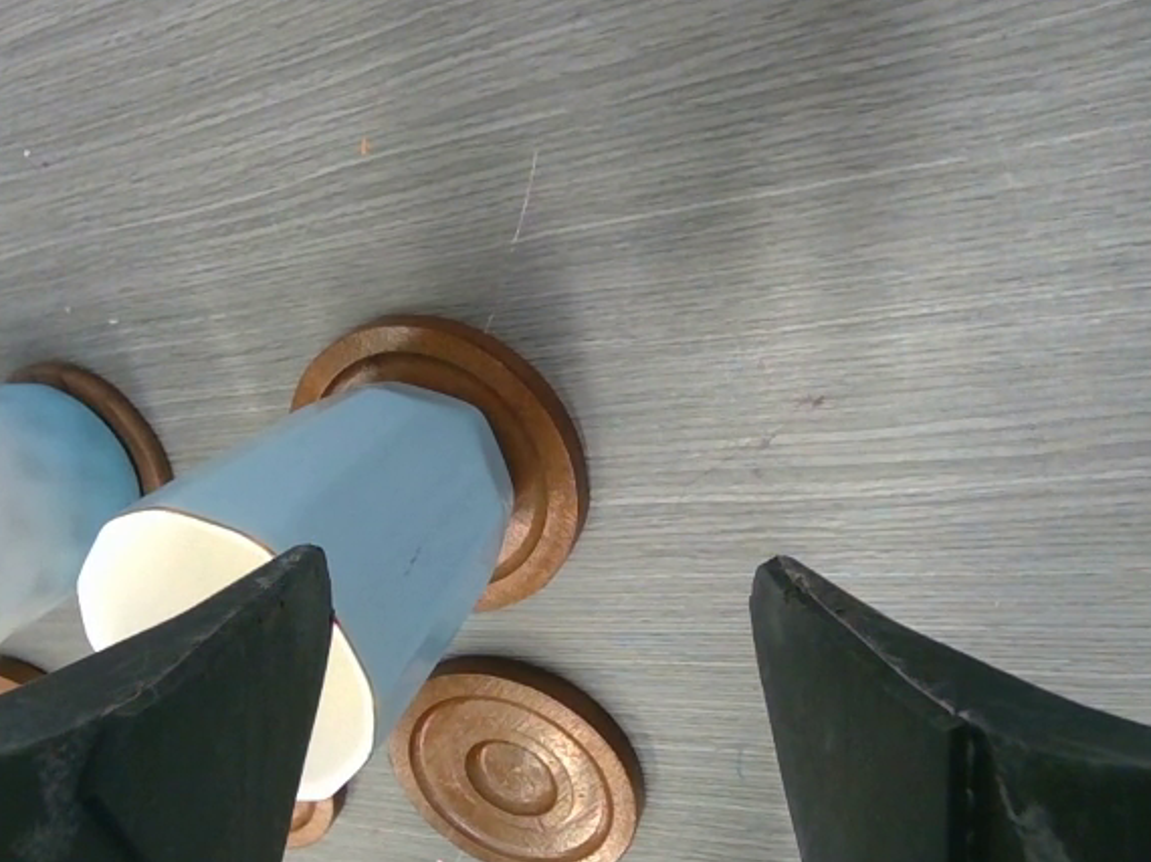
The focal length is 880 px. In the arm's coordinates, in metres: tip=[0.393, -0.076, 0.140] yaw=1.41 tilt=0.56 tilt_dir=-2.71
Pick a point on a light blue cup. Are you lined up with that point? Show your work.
Light blue cup: pixel (398, 497)
Spot straight below the gripper: (685, 359)
Gap right in the image ≈ -0.056 m
Gap up in the image ≈ -0.019 m
Image right, in the arm's axes = (cos(yaw), sin(yaw)) = (cos(1.41), sin(1.41)) = (0.160, 0.987)
Image up, in the arm's axes = (-sin(yaw), cos(yaw)) = (-0.987, 0.160)
Move = gap right × image right + gap up × image up = -0.056 × (0.160, 0.987) + (-0.019) × (-0.987, 0.160) = (0.010, -0.058) m
New position = tip + move = (0.393, -0.076) + (0.010, -0.058) = (0.403, -0.134) m
Length of the move = √(0.010² + (-0.058)²) = 0.059 m
Lined up (within 0.02 m)? 0.059 ≥ 0.02, so no
